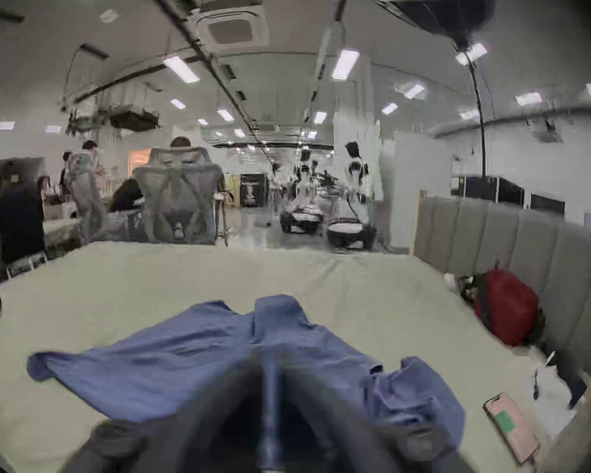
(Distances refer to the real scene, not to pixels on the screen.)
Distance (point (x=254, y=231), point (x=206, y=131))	5.25 m
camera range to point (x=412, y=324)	0.48 m
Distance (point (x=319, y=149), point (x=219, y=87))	3.97 m
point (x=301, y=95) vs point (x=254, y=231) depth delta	2.62 m
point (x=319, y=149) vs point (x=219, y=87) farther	point (x=319, y=149)
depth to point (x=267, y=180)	6.99 m
